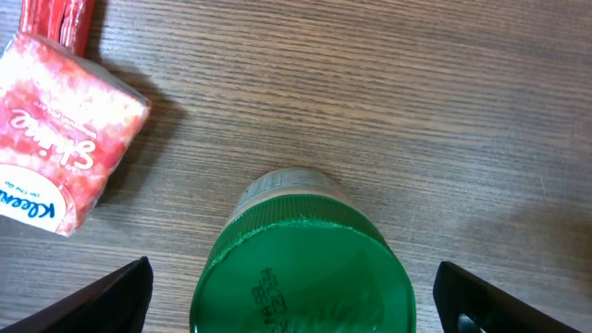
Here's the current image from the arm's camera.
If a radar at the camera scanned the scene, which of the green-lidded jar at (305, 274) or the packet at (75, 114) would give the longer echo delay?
the packet

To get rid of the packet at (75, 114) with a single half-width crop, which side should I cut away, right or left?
left

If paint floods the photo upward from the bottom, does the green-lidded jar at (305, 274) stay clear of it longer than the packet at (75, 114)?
no

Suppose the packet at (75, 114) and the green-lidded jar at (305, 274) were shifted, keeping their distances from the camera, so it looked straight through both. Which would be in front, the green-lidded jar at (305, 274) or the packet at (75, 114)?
the green-lidded jar

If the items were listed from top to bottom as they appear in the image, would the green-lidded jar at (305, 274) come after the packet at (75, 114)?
yes

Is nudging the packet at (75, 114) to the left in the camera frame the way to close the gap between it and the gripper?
no

